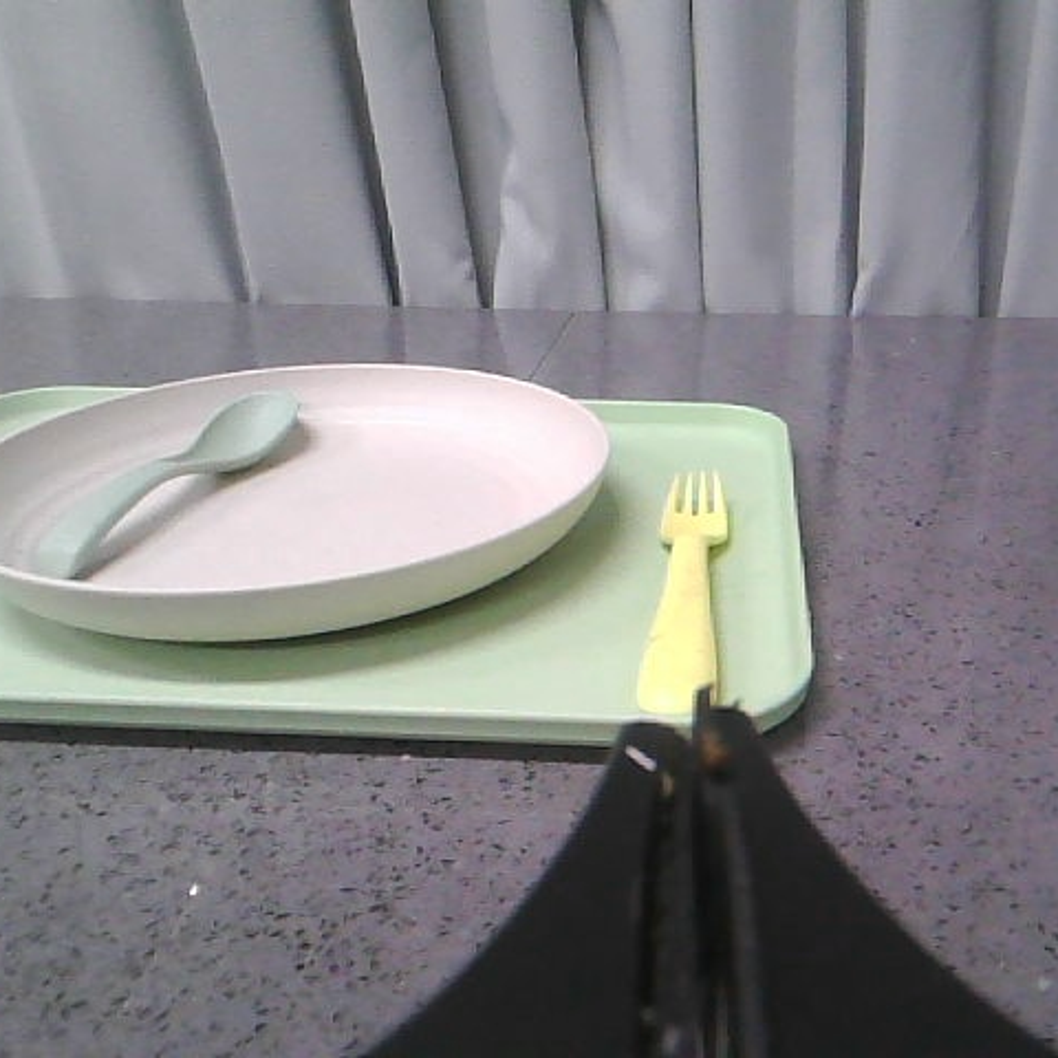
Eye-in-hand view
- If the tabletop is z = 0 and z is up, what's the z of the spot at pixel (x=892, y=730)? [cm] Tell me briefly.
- Its height is 0.0cm.
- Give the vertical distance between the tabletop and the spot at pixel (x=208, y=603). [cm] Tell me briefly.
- Its height is 3.0cm.
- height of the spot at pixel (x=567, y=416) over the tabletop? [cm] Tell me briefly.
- It's 2.8cm up.
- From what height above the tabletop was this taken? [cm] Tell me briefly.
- The camera is at 16.9cm.
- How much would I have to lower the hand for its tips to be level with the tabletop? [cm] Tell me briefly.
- I'd estimate 9.4cm.
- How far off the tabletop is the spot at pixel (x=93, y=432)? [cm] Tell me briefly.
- Its height is 2.6cm.
